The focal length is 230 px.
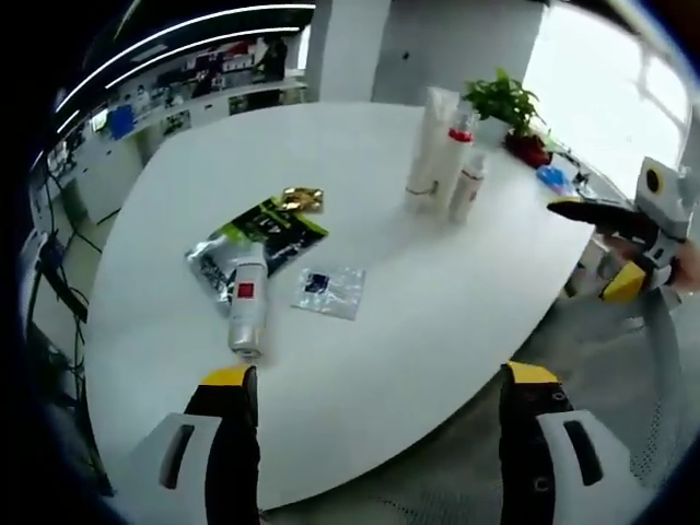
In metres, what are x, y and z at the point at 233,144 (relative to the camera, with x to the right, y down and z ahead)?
(-0.359, -0.323, 0.455)

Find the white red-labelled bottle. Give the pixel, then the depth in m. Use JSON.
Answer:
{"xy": [246, 312], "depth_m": 0.166}

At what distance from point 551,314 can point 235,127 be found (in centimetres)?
94.7

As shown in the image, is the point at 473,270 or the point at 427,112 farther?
the point at 473,270

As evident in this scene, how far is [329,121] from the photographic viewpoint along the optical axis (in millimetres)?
627

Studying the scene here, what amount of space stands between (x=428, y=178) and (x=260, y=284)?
0.250m

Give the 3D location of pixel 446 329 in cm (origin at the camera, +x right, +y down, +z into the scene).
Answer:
(7.4, 5.9, 21.6)

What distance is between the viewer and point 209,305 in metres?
0.191

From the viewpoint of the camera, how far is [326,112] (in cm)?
73.0

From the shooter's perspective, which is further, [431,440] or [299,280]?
[299,280]

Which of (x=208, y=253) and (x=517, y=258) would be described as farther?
(x=517, y=258)

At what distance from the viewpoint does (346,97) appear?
224.4 cm

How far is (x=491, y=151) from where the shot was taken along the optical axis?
28.49 inches

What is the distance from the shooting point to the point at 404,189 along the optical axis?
14.91 inches

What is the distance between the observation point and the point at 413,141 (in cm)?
58.2

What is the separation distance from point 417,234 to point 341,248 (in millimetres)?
105

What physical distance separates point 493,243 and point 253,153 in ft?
1.676

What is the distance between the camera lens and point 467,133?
267 millimetres
